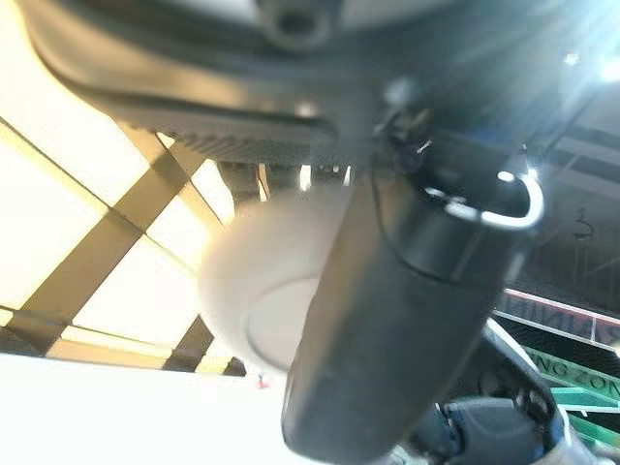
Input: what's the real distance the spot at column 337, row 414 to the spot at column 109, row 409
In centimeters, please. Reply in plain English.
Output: I'd say 55 centimeters.
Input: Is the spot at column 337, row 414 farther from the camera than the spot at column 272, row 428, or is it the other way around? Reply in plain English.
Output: The spot at column 272, row 428.
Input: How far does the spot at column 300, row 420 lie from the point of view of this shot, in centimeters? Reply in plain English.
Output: The camera is 8 centimeters from the spot at column 300, row 420.
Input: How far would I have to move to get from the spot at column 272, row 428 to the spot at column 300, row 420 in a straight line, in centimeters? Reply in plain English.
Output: Straight line: 79 centimeters.
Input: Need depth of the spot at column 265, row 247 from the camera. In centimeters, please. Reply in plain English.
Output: Approximately 8 centimeters.
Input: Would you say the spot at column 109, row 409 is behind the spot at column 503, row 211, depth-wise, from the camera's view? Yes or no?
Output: Yes
